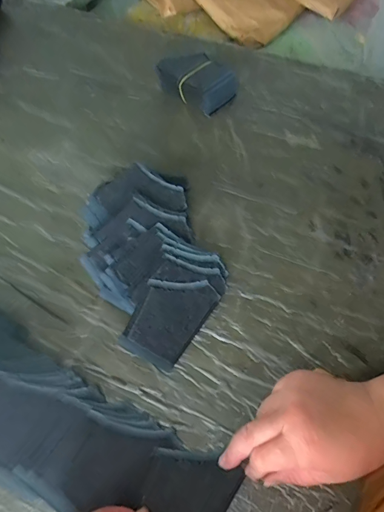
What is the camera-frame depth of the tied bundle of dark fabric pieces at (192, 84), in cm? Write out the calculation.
Edge pixels: (163, 58), (229, 101)
Physical span across the line of sight ≈ 12.2 cm
Span in the image = √((229 - 163)² + (101 - 58)²) = 79 px
Focal length ≈ 360 px
Depth = focal length · physical span / span in the image = 360 · 12.2 / 79 = 55.6 cm
